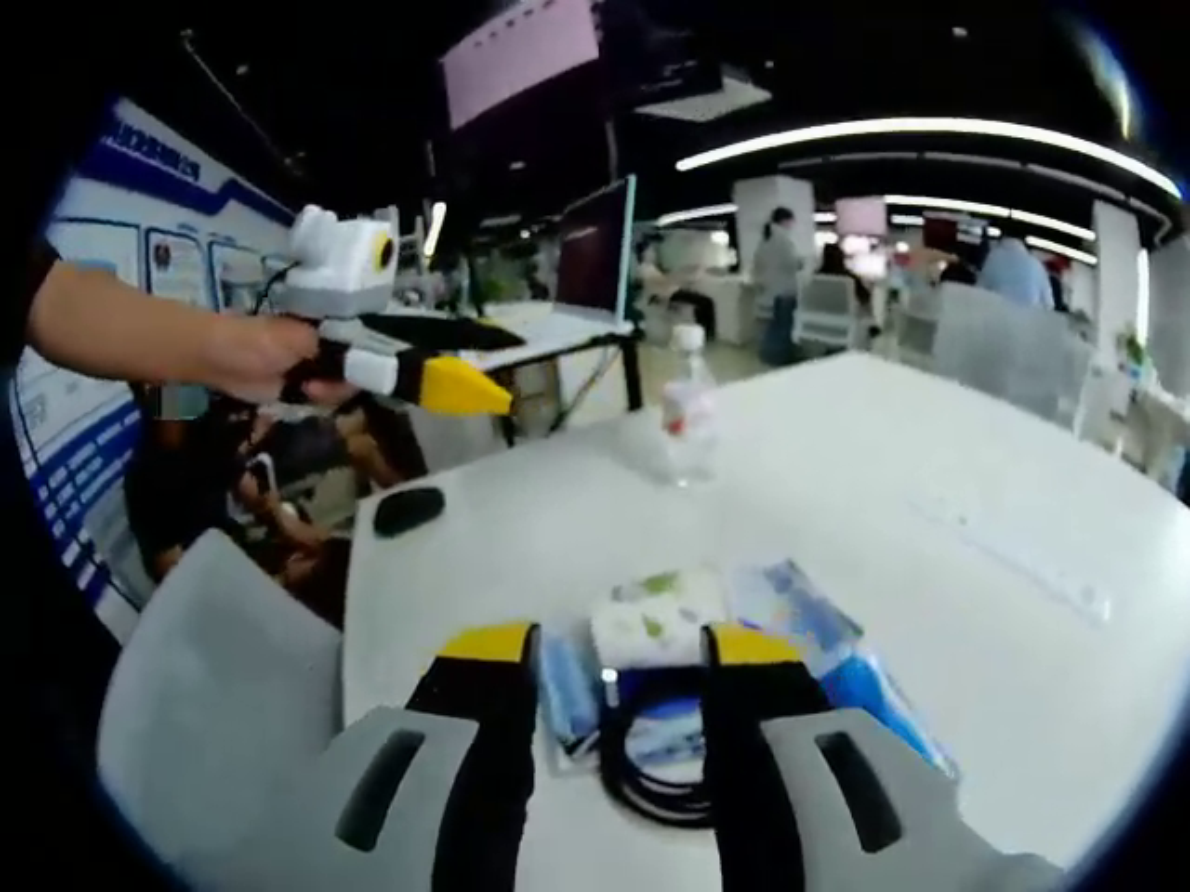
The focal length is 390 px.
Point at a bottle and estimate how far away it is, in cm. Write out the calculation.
Location: (688, 398)
Edges: (663, 406), (713, 402)
Span in pixels = √((713 - 663)² + (406 - 402)²) = 50 px
Actual span ≈ 5.3 cm
Depth = focal length × actual span / span in pixels = 390 × 5.3 / 50 = 41.3 cm
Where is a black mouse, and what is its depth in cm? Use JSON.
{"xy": [406, 510], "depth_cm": 42.7}
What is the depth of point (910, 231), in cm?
354.9
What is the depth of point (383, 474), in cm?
148.3
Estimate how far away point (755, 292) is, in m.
3.200
